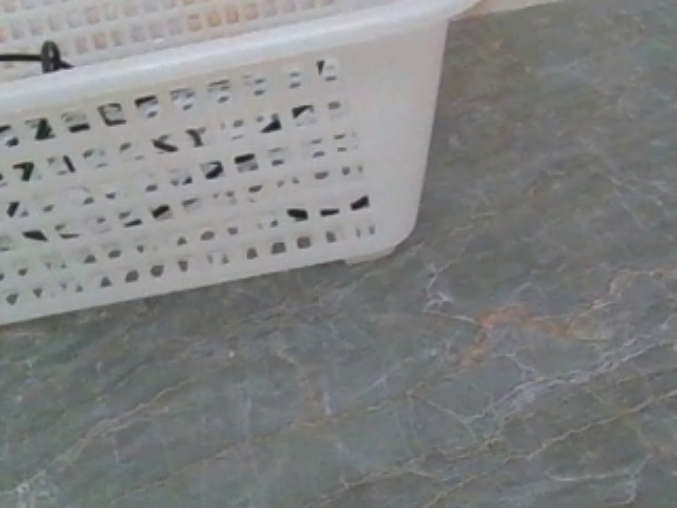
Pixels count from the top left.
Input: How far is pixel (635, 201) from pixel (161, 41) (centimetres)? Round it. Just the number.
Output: 28
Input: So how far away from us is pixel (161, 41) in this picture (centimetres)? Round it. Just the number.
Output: 46
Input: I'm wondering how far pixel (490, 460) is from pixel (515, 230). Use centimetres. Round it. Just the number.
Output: 11
